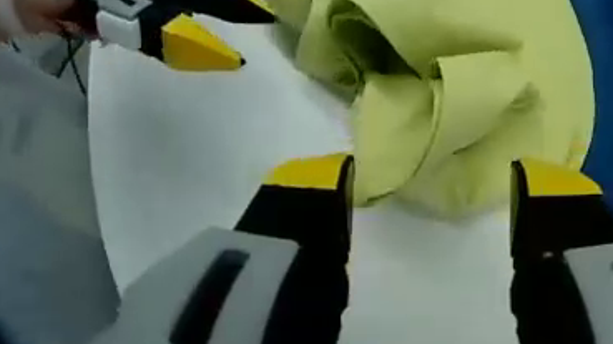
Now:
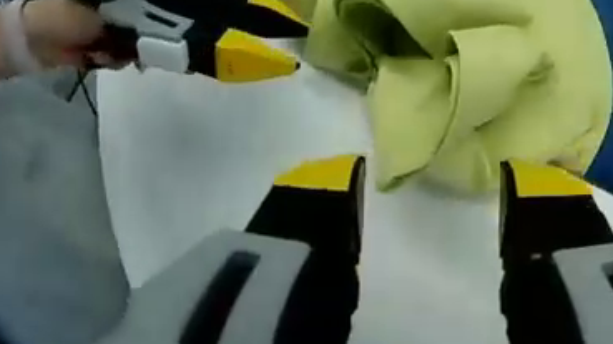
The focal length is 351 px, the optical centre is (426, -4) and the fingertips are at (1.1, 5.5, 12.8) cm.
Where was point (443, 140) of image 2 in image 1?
[423, 162]
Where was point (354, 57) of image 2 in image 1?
[343, 68]
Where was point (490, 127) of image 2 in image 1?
[471, 150]
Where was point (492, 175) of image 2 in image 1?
[468, 200]
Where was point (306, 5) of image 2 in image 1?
[300, 9]
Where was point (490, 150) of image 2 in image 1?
[470, 174]
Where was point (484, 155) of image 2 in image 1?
[460, 181]
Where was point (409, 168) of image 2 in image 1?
[386, 189]
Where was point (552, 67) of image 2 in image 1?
[537, 96]
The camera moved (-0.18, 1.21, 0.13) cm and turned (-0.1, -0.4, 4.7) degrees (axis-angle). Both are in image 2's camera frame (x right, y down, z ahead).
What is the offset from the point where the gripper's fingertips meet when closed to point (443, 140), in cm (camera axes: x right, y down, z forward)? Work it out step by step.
Match in image 1: (423, 162)
Lens distortion: too large to triangulate
Estimated depth ≈ 14.4 cm
Right of the camera ≈ 0.7 cm
Down from the camera ≈ 6.3 cm
From the fingertips = (right, down, depth) − fingertips = (0.7, 6.3, 14.4) − (1.1, 5.5, 12.8) = (-0.4, 0.8, 1.6) cm
Is that point where the fingertips would close? no
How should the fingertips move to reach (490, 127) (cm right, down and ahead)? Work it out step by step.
Match in image 1: (471, 150)
Lens distortion: too large to triangulate
Estimated depth ≈ 15.7 cm
Right of the camera ≈ 3.0 cm
Down from the camera ≈ 6.2 cm
From the fingertips = (right, down, depth) − fingertips = (3.0, 6.2, 15.7) − (1.1, 5.5, 12.8) = (1.9, 0.7, 2.9) cm
Is that point where the fingertips would close? no
